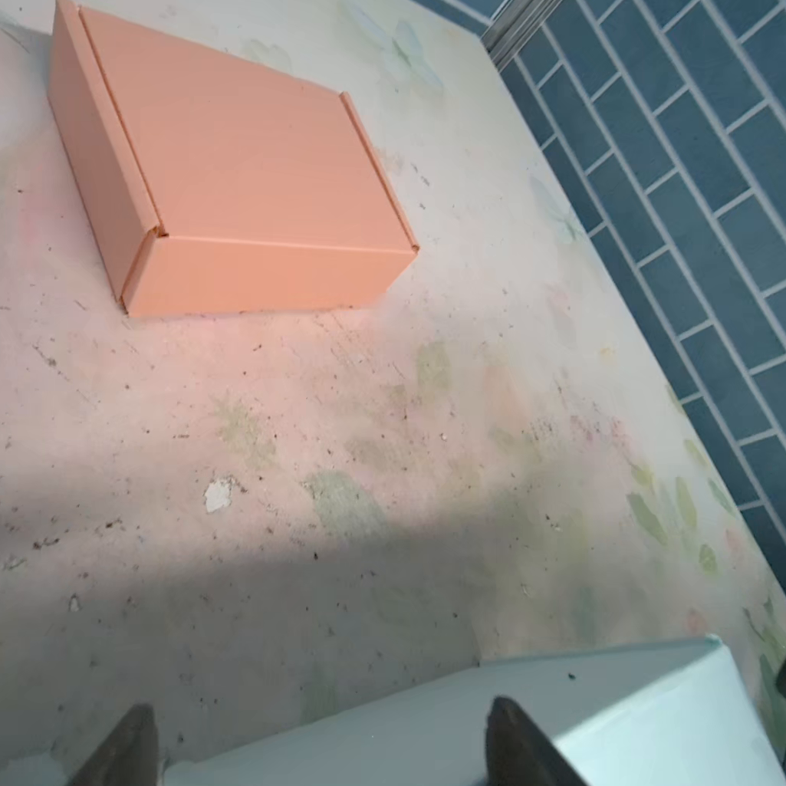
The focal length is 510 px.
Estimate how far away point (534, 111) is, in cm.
67.7
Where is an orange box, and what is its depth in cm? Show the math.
Location: (237, 195)
Endpoints: (228, 54), (239, 310)
Size in pixels = √((239 − 228)² + (310 − 54)²) = 256 px
True size ≈ 11.3 cm
Distance = focal length × true size / size in pixels = 510 × 11.3 / 256 = 22.5 cm
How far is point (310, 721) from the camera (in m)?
0.189
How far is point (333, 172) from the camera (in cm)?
25.5
